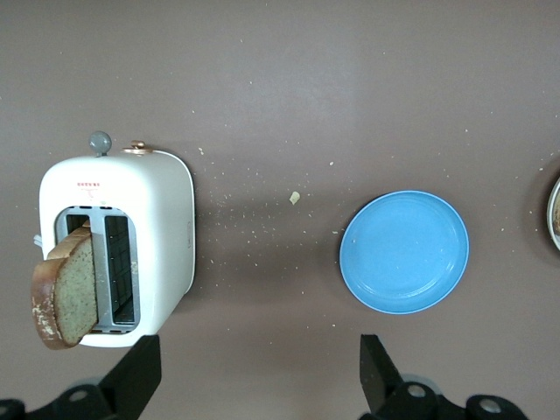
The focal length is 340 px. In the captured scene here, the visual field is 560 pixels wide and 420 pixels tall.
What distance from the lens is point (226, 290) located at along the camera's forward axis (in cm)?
55.2

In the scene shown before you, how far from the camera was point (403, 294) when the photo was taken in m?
0.55

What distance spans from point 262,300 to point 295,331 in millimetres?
78

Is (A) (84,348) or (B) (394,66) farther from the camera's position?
(A) (84,348)

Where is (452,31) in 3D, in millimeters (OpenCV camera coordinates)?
(238, -256, 471)

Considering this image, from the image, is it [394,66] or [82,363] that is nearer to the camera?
[394,66]

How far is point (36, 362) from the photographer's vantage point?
579 millimetres

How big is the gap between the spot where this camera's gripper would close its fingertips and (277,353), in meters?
0.45

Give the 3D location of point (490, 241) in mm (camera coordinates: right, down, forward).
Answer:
(332, 45, 538)

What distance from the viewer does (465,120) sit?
19.58 inches

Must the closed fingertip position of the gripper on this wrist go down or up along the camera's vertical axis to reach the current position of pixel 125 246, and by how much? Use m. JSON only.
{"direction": "up", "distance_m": 0.023}

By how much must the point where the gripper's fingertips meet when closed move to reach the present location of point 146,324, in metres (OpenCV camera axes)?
(-0.146, 0.065, 0.223)

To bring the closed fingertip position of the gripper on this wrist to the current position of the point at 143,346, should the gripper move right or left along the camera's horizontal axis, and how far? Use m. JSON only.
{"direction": "left", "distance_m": 0.046}

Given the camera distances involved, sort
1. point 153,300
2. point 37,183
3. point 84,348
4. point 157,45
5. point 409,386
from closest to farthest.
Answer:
1. point 409,386
2. point 153,300
3. point 157,45
4. point 37,183
5. point 84,348

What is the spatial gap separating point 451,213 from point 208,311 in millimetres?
413

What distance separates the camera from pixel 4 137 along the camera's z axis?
49.9 cm

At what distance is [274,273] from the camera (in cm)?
54.6

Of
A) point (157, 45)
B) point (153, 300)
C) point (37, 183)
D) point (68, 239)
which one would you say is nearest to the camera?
point (68, 239)

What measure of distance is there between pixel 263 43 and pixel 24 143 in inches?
15.10

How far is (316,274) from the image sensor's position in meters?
0.55

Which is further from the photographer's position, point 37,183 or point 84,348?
point 84,348

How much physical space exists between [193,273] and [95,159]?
23.7 cm

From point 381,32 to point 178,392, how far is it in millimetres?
663

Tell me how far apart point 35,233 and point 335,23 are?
21.80 inches

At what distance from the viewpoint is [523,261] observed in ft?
1.79

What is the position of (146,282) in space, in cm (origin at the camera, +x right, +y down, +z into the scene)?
(-15.1, 7.6, 37.5)

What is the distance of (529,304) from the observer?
0.56 metres
